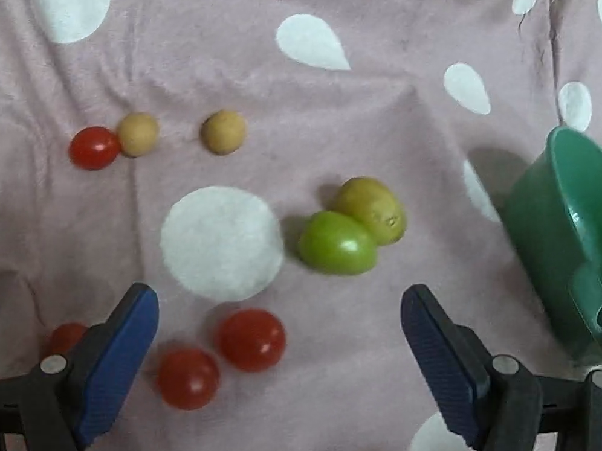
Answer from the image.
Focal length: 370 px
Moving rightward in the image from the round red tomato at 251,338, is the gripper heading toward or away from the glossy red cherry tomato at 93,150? away from
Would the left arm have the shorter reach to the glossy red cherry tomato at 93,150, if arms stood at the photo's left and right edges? yes
